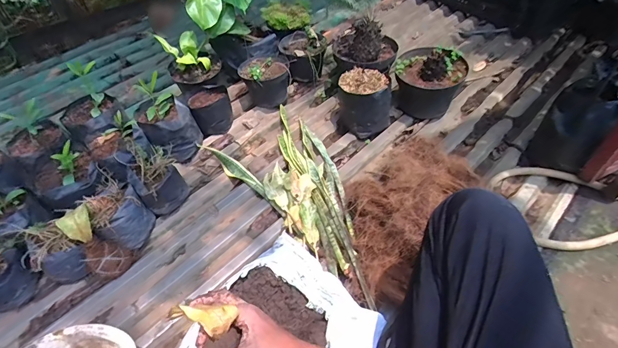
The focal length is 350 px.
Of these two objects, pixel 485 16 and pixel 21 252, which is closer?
pixel 21 252

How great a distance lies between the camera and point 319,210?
89.0cm

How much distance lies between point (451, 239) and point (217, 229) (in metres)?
0.602

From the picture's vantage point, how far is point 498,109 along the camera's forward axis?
115.0cm

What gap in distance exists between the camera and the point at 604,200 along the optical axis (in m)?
0.877

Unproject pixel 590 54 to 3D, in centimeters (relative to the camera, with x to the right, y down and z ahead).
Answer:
(106.1, -45.0, 133.6)

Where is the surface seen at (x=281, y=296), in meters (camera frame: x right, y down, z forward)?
(-0.054, 0.244, 0.709)

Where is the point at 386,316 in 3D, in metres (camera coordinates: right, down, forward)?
(0.156, 0.285, 0.711)

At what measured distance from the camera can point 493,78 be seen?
1268 millimetres

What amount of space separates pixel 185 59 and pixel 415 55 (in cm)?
70.4

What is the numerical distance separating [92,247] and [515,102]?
1.301 m

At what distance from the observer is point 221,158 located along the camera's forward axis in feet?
3.408

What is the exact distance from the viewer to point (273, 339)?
42.0 cm

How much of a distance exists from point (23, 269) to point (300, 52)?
0.977 m

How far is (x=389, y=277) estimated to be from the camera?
0.709m

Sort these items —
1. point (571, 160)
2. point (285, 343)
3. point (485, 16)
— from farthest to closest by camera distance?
point (485, 16) > point (571, 160) > point (285, 343)

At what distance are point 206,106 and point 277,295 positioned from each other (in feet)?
2.025

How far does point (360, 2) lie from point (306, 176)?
0.566m

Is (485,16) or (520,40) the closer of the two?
(520,40)

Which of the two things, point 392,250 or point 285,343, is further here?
point 392,250

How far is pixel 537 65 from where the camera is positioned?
4.367ft

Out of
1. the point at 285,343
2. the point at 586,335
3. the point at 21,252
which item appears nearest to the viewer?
the point at 285,343

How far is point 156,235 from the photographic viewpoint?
91.4 centimetres
